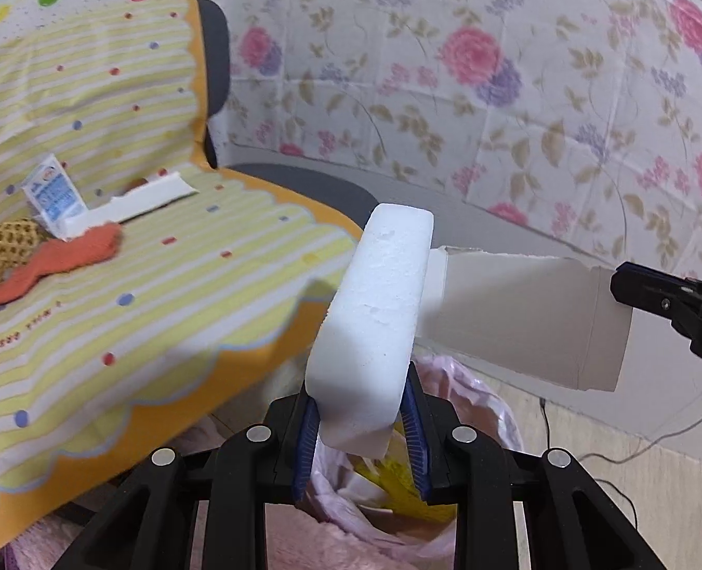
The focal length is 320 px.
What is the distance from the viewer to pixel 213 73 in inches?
16.41

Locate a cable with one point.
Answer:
[617, 459]

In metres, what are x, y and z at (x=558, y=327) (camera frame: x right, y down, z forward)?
(0.122, 0.024, 0.159)

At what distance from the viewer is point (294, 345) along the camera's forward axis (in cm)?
24.2

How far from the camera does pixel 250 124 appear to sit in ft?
2.35

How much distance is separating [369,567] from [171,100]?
621 mm

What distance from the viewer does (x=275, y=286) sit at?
0.815 feet

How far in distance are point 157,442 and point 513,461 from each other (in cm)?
21.0

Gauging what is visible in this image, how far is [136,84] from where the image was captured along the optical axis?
0.33 metres

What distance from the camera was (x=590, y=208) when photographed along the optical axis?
0.43 metres

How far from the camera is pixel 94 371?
0.16 meters

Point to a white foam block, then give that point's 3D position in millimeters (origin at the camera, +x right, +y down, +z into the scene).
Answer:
[375, 319], at (8, 11, 102)

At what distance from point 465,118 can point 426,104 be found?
7.4cm

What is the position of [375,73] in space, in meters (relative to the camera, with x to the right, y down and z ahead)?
(0.044, -0.398, 0.505)

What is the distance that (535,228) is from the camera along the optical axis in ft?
1.66

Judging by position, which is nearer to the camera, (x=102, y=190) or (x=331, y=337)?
(x=331, y=337)

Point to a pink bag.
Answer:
(440, 527)

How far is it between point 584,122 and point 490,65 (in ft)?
0.59

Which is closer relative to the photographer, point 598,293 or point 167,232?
point 598,293

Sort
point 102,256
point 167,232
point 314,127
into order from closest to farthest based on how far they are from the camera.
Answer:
point 102,256 < point 167,232 < point 314,127
